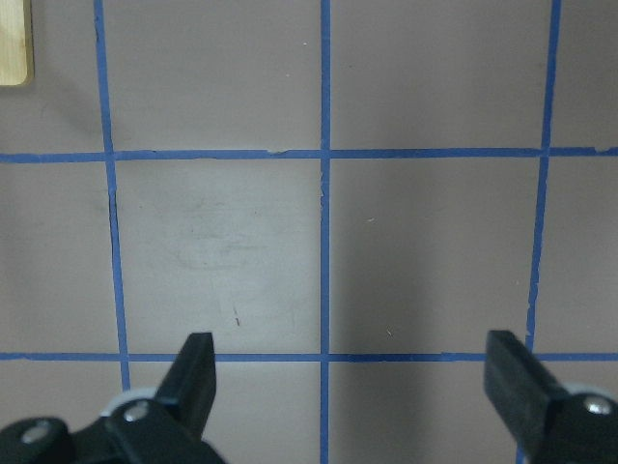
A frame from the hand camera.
Input: From this vantage point, how far off is the surface at (2, 94)?
Output: 0.487 meters
Input: Which of these is closer to the viewer: the surface at (291, 130) or the surface at (160, 410)?
Output: the surface at (160, 410)
Input: What depth does the camera see the surface at (587, 135) at?
Output: 0.486 meters
